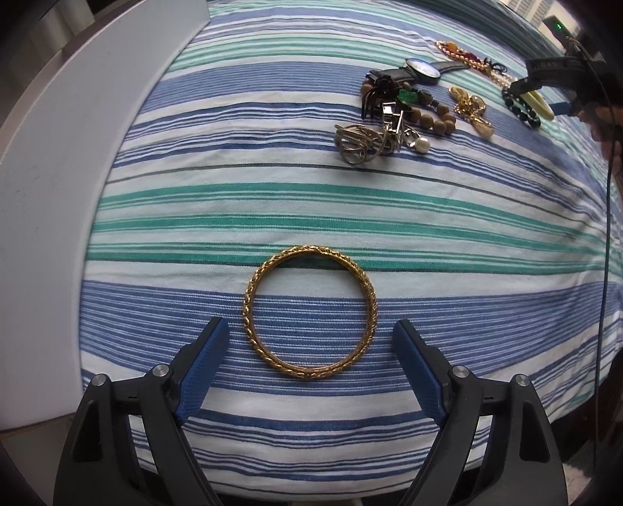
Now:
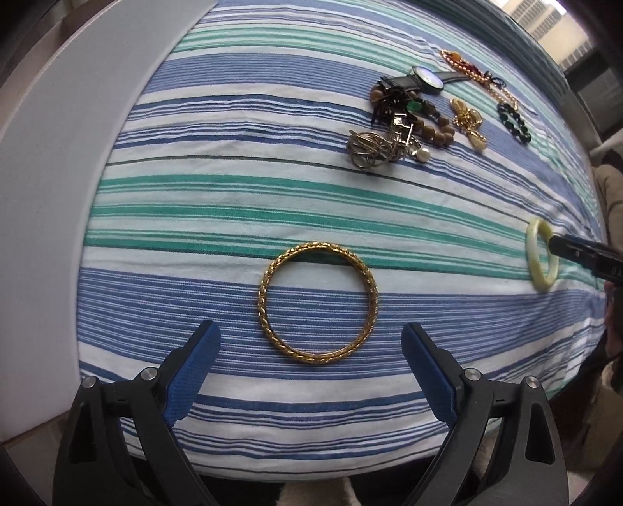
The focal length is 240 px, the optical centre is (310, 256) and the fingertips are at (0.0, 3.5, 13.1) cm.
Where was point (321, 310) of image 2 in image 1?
[313, 320]
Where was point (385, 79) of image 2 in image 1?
[374, 72]
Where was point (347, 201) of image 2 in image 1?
[339, 200]
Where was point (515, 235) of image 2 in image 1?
[534, 225]
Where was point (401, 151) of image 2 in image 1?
[394, 142]
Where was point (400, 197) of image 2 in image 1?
[400, 192]
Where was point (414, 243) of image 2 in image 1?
[417, 241]
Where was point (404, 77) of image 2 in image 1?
[396, 69]
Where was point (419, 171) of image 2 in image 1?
[420, 163]
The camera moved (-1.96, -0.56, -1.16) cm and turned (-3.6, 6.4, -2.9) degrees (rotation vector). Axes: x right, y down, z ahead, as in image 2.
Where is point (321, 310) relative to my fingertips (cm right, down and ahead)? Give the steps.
In image 1: (313, 320)
Lens distortion: small
Without the rotation = (313, 320) rotated by (3.6, -6.4, 2.9) degrees = (283, 304)
Parallax in x = 283 − 321 = -38 px
Pixels from centre = 283 − 310 = -27 px
Depth = (focal length × move right − pixels from centre × move ahead) / parallax = (240 × (-1.96) − (-27) × (-1.16)) / (-38) = (-470.4 − 31.32) / (-38) = -501.72 / (-38) = 13.2 cm
Right of the camera = (x − centre x) × depth / focal length = (321 − 310) × 13.2 / 240 = 0.6 cm
Down from the camera = (y − centre y) × depth / focal length = (310 − 256) × 13.2 / 240 = 3.0 cm
Offset = (right, down, depth) − fingertips = (0.6, 3.0, 13.2) − (0.0, 3.5, 13.1) = (0.6, -0.5, 0.1) cm
Is that point where the fingertips would close? yes
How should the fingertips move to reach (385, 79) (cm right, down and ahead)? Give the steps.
In image 1: (374, 72)
Lens distortion: large, but it mostly cancels out here
Without the rotation = (374, 72) rotated by (3.6, -6.4, 2.9) degrees = (358, 55)
Parallax in x = 358 − 385 = -27 px
Pixels from centre = 358 − 310 = 48 px
Depth = (focal length × move right − pixels from centre × move ahead) / parallax = (240 × (-1.96) − 48 × (-1.16)) / (-27) = (-470.4 − (-55.68)) / (-27) = -414.72 / (-27) = 15.4 cm
Right of the camera ≈ 6.3 cm
Down from the camera ≈ -15.0 cm
Offset = (right, down, depth) − fingertips = (6.3, -15.0, 15.4) − (0.0, 3.5, 13.1) = (6.3, -18.5, 2.3) cm
Is that point where the fingertips would close? no
